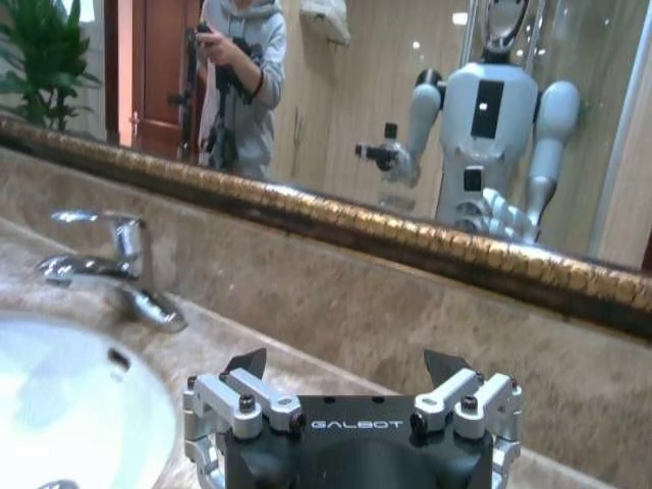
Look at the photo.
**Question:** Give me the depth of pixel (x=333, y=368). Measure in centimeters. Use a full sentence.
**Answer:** Pixel (x=333, y=368) is at a depth of 47 centimetres.

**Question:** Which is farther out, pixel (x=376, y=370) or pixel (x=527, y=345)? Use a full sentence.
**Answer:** Of pixel (x=376, y=370) and pixel (x=527, y=345), the one farther from the camera is pixel (x=376, y=370).

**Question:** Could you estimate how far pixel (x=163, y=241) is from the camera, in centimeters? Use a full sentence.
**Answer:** The camera is separated from pixel (x=163, y=241) by 58 centimetres.

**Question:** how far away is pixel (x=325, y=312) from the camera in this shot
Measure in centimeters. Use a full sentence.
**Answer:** The range from the camera to pixel (x=325, y=312) is 47 centimetres.

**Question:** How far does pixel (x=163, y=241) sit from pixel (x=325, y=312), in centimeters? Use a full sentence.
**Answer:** A string stretched from pixel (x=325, y=312) to pixel (x=163, y=241) would measure 32 centimetres.

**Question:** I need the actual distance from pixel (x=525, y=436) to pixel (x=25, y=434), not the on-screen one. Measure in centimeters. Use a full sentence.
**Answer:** From pixel (x=525, y=436) to pixel (x=25, y=434) it is 69 centimetres.

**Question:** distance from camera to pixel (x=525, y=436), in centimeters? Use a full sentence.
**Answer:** Judging by eye, pixel (x=525, y=436) is 38 centimetres from the camera.

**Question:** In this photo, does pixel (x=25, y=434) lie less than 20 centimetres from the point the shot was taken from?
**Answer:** No

